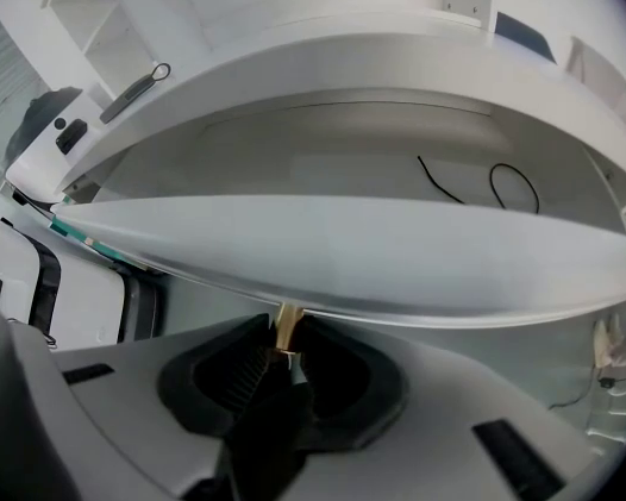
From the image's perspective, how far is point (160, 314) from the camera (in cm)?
74.7

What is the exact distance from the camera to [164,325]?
0.711m

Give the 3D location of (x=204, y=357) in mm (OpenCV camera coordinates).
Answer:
(-41, 44, 58)

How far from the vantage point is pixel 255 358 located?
0.091 meters

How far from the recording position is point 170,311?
727 mm

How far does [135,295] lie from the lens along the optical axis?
2.154ft

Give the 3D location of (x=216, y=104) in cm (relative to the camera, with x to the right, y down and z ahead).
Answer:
(-3.2, -5.0, 4.4)

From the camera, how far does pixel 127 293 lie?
0.646 metres

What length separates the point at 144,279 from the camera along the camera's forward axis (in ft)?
2.470

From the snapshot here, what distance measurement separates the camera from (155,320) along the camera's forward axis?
716 millimetres

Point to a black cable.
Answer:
[492, 170]
